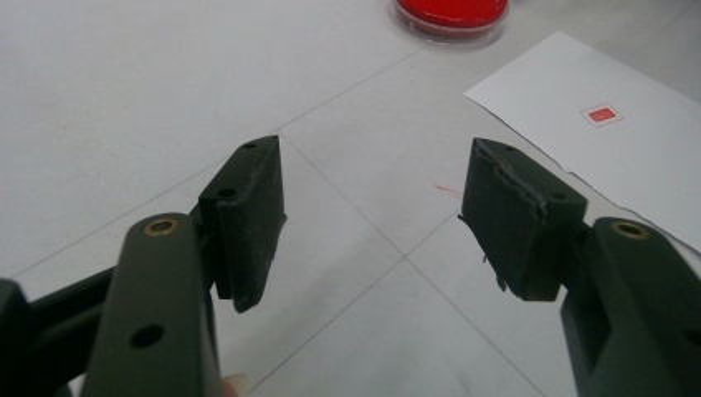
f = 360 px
I want to know how far the surface at x=348, y=245 is from the camera.
Answer: 15.2 centimetres
Range to the surface at x=501, y=373?
Answer: 12.9 centimetres
In the actual world, the surface at x=119, y=113 is how far from the surface at x=609, y=310?
Answer: 21.6 centimetres
Work out which of the surface at x=119, y=113 and the surface at x=386, y=30 is closer to the camera.
Answer: the surface at x=119, y=113
Tell me the distance from the viewpoint to the surface at x=265, y=174.
Answer: 9.5 centimetres
